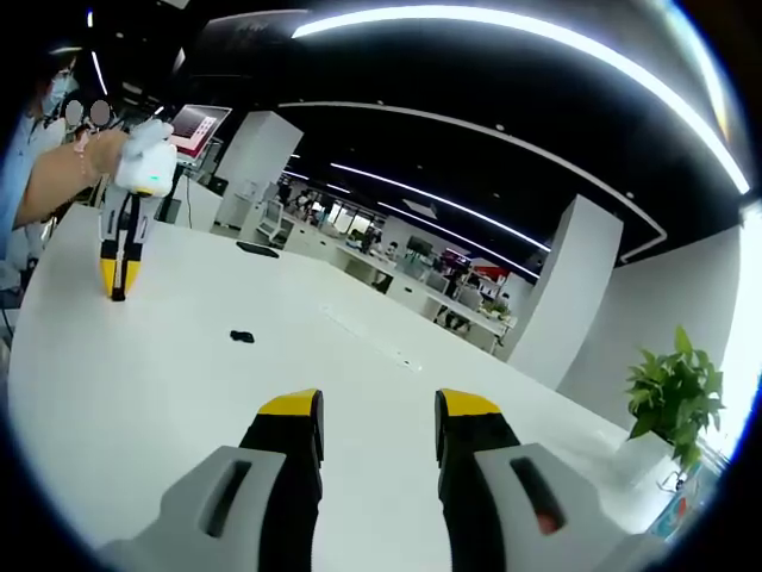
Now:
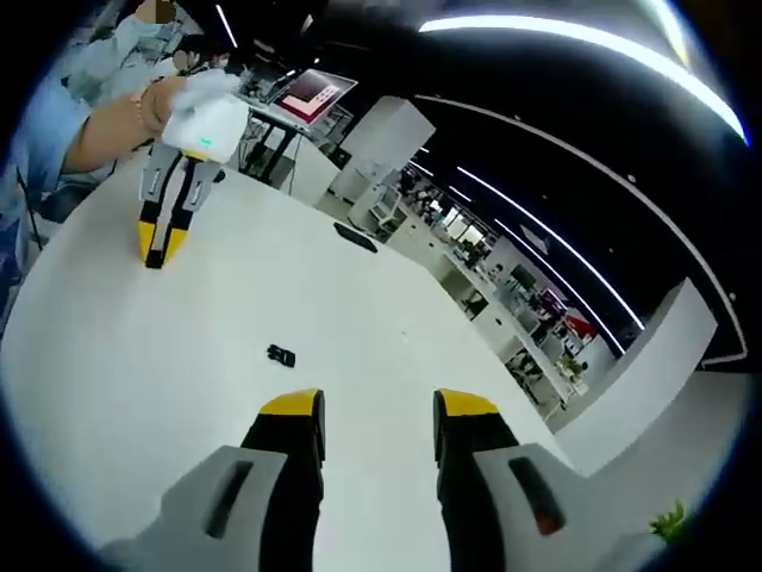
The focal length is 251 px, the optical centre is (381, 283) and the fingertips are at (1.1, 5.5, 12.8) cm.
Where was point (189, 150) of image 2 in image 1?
[142, 187]
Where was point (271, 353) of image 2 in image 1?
[233, 336]
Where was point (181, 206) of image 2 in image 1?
[132, 241]
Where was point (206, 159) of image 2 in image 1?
[155, 192]
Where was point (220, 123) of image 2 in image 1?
[162, 161]
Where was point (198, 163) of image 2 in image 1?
[143, 200]
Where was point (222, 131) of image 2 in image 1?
[164, 168]
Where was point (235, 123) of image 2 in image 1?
[170, 160]
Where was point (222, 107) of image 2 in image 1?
[161, 149]
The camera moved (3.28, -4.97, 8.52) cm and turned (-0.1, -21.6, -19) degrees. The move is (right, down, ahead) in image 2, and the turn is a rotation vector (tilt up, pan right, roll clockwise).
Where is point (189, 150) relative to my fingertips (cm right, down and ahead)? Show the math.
Match in image 1: (142, 187)
Lens distortion: too large to triangulate
Depth ≈ 13.5 cm
Right of the camera ≈ -15.3 cm
Down from the camera ≈ -10.6 cm
Offset = (right, down, depth) − fingertips = (-15.3, -10.6, 13.5) − (1.1, 5.5, 12.8) = (-16.4, -16.1, 0.7) cm
Between the fingers? no
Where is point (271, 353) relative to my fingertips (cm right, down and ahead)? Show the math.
Match in image 1: (233, 336)
Lens distortion: too large to triangulate
Depth ≈ 23.5 cm
Right of the camera ≈ -11.4 cm
Down from the camera ≈ 7.2 cm
Offset = (right, down, depth) − fingertips = (-11.4, 7.2, 23.5) − (1.1, 5.5, 12.8) = (-12.5, 1.7, 10.7) cm
Between the fingers? no
